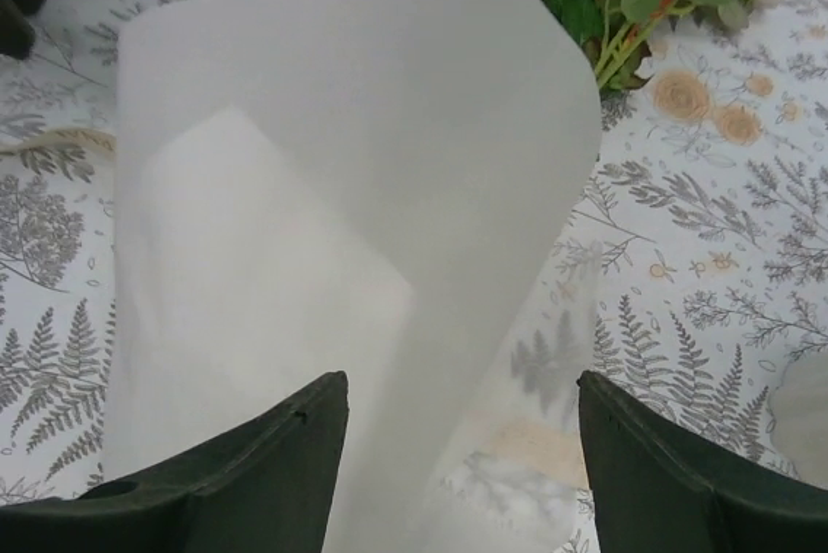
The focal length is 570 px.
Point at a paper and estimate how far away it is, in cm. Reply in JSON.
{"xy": [341, 140], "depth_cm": 26.3}
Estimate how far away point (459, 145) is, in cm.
27.6
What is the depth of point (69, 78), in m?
0.352
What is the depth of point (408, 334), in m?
0.250
